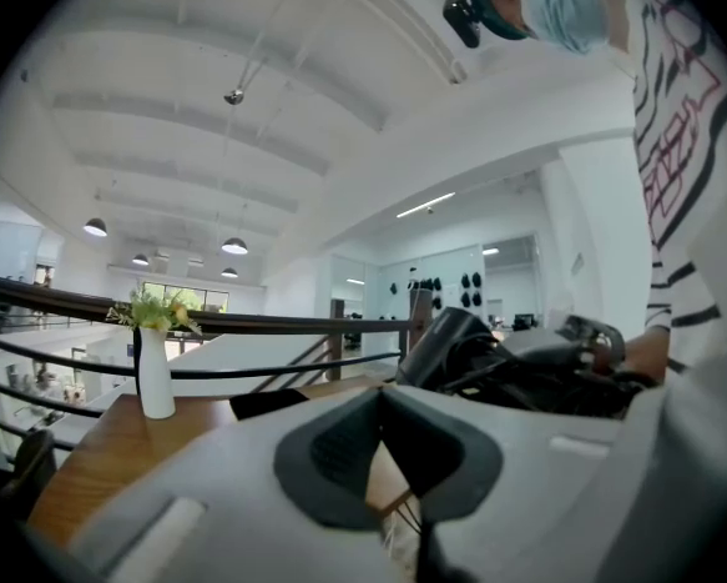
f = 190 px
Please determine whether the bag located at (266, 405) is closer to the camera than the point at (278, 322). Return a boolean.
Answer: True
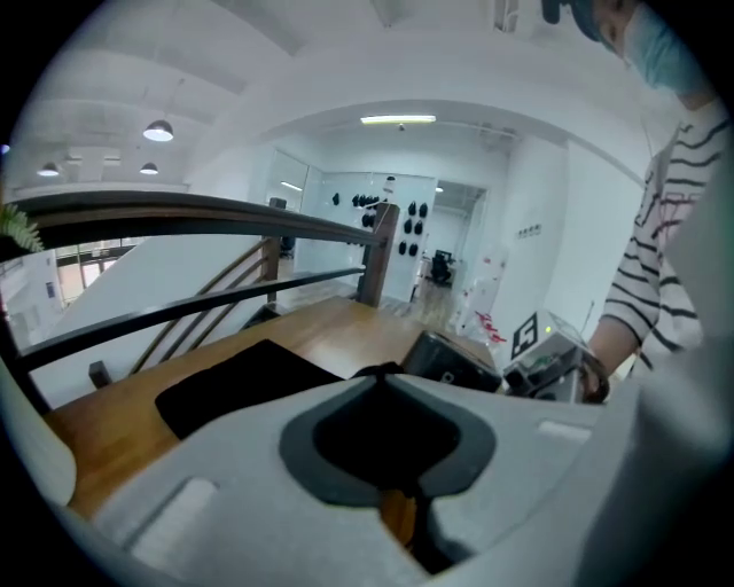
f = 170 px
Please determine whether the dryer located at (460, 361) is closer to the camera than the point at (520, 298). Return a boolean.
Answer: True
